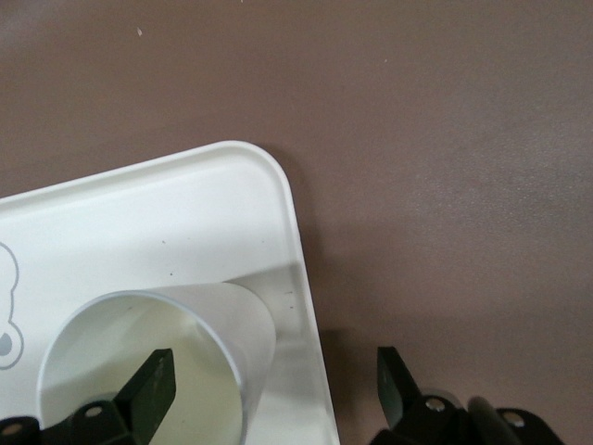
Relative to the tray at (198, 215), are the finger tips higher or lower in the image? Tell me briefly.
In the image, the finger tips appear lower than the tray at (198, 215).
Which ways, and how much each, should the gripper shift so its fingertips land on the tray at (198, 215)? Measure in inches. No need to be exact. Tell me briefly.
It needs 2 in left, 2 in up and 2 in forward.
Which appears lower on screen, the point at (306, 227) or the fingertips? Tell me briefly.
The fingertips are lower in the picture.
